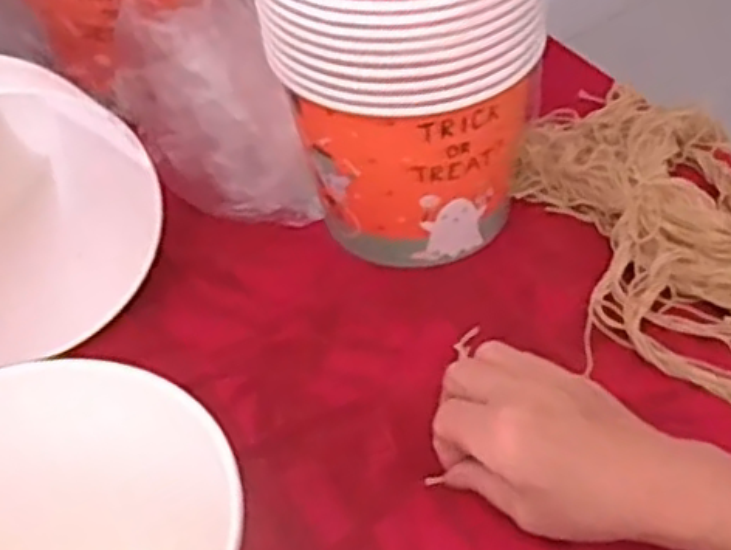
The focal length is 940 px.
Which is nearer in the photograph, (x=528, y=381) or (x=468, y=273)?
(x=528, y=381)

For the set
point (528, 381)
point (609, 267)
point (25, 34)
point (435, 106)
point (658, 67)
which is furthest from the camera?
point (658, 67)

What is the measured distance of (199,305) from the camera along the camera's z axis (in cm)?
57.7

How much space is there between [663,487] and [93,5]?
19.29 inches

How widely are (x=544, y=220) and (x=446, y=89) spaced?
15.4 centimetres

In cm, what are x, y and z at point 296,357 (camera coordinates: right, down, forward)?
(-3.9, 4.8, 54.2)

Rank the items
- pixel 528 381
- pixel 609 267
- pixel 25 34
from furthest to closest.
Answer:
pixel 25 34
pixel 609 267
pixel 528 381

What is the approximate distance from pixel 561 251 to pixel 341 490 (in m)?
0.220

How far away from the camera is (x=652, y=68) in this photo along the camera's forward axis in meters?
2.045

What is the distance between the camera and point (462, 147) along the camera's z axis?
0.537m

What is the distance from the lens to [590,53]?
6.781 ft

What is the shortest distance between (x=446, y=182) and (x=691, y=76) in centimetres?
165.2

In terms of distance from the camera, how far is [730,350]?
530 mm

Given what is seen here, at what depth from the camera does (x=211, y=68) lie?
609 mm

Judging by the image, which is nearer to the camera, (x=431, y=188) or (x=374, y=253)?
(x=431, y=188)

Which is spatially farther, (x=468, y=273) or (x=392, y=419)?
(x=468, y=273)

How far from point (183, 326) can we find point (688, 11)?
1679 mm

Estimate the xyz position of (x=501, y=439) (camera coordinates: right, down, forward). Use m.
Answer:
(0.064, 0.077, 0.432)

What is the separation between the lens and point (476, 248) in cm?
61.1

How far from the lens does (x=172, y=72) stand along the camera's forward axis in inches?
23.91

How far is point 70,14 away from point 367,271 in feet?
0.912

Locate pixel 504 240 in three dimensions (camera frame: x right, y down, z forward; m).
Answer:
(0.092, -0.022, 0.615)

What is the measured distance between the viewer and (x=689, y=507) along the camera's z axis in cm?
39.7
